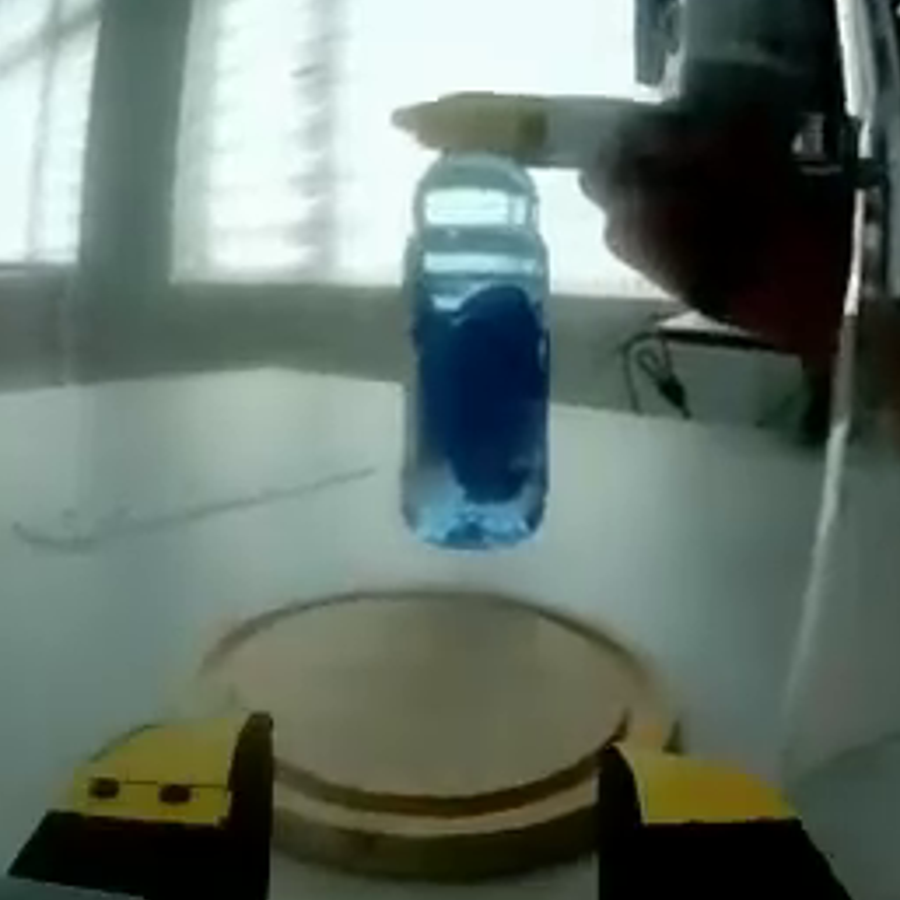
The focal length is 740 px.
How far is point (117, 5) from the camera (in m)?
2.31
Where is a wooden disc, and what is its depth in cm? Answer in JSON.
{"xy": [450, 719], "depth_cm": 21.8}
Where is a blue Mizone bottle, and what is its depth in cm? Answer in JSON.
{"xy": [474, 474], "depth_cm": 32.8}
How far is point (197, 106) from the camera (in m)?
2.06
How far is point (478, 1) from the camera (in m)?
1.51
